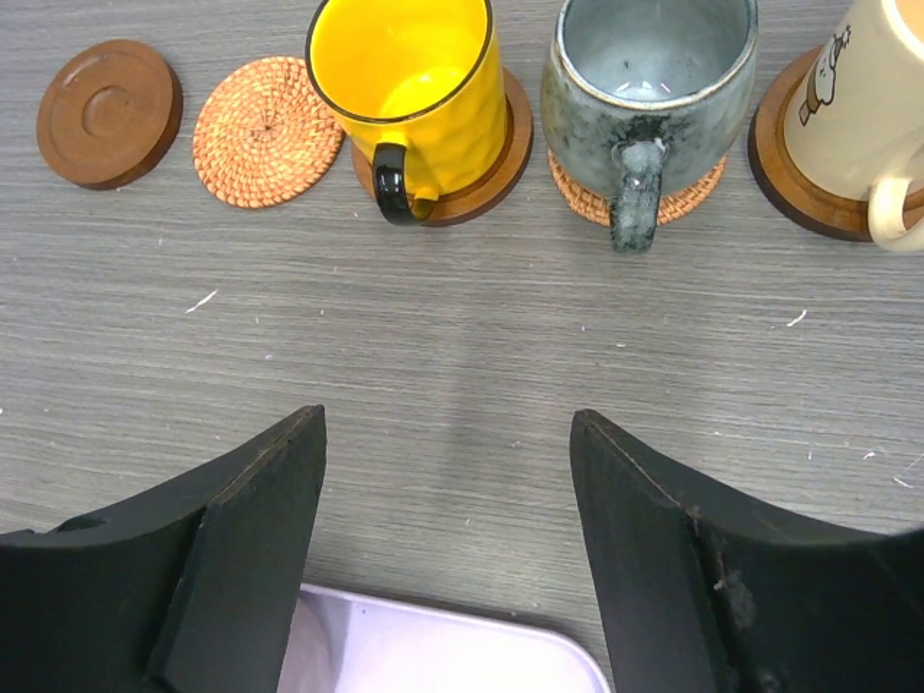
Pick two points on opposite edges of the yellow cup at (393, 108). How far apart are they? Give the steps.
Actual size ≈ 8.3 cm
Opposite edges: (335, 116), (502, 96)
Apparent size = √((502 - 335)² + (116 - 96)²) = 168 px
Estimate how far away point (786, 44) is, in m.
0.313
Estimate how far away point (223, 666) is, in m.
0.086
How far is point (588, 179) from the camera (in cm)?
27.2
